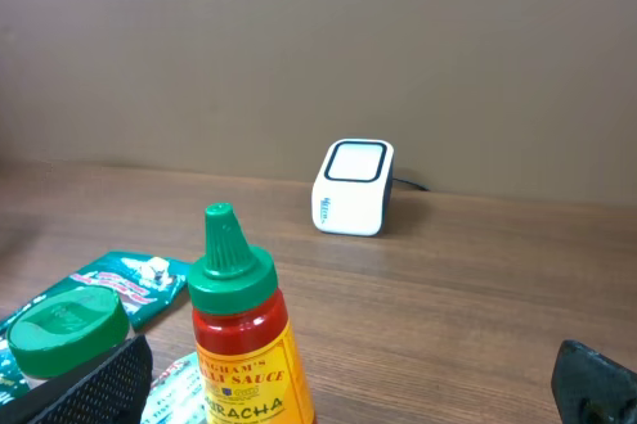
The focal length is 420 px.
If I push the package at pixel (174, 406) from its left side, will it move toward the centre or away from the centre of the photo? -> toward the centre
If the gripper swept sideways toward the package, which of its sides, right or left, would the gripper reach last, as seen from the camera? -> left
